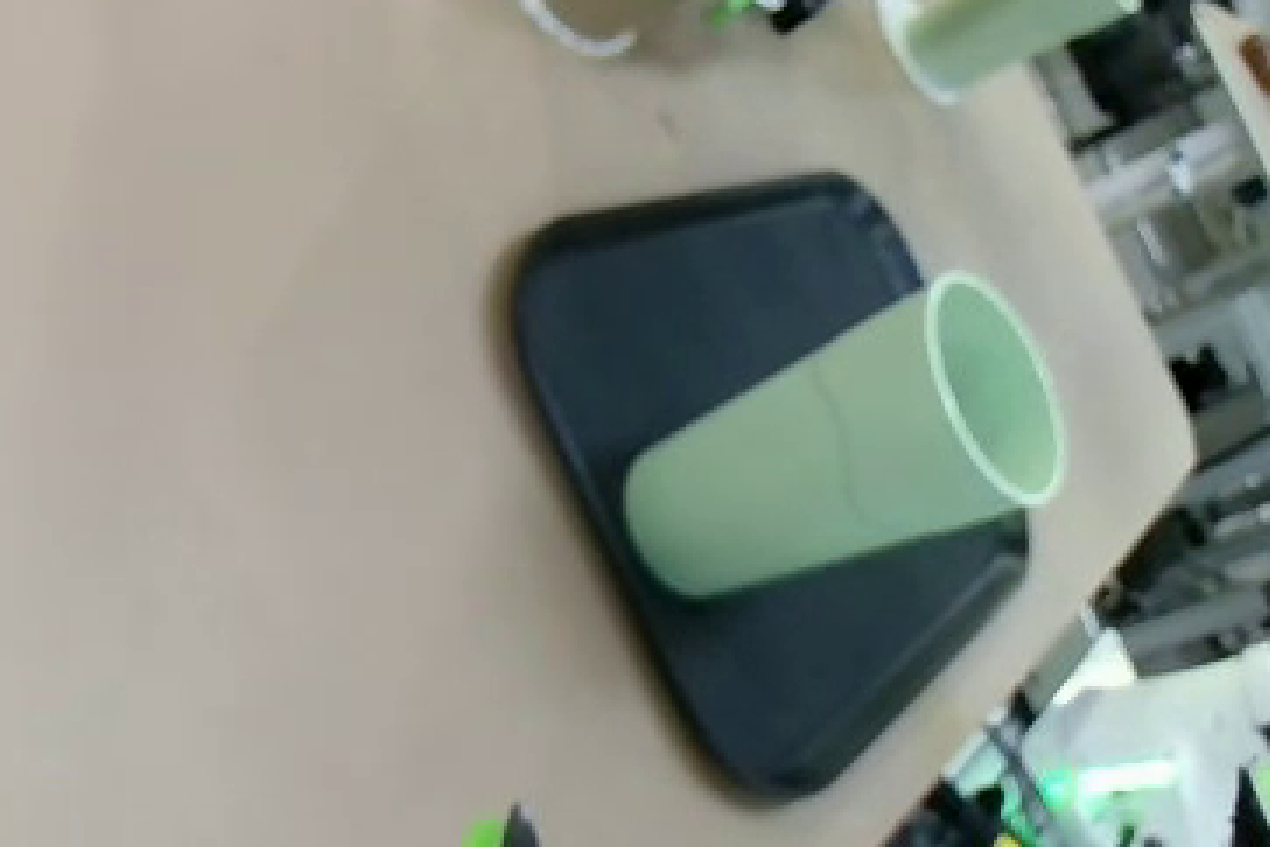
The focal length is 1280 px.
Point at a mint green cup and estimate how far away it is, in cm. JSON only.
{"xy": [918, 428], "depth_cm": 41.3}
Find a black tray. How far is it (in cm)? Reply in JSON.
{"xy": [652, 309], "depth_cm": 56.9}
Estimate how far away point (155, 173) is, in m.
0.388
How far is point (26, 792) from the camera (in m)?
0.282
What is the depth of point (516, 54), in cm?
56.4
